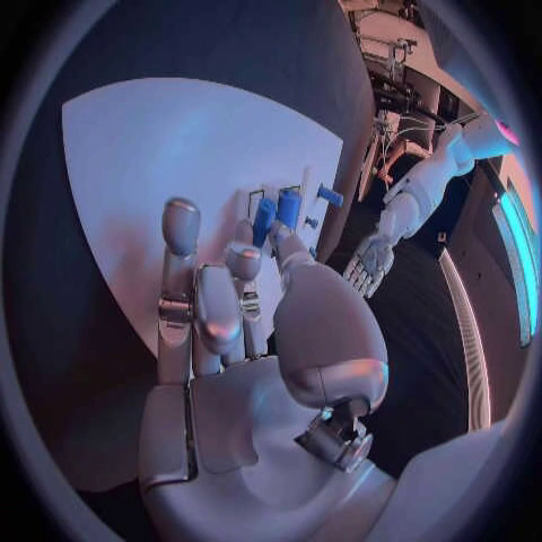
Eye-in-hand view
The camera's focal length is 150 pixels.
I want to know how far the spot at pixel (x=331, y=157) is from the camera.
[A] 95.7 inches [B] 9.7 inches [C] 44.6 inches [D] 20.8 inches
B
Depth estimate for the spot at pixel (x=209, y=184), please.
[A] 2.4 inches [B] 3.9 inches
B
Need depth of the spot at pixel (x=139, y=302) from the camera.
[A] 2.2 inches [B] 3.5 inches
B
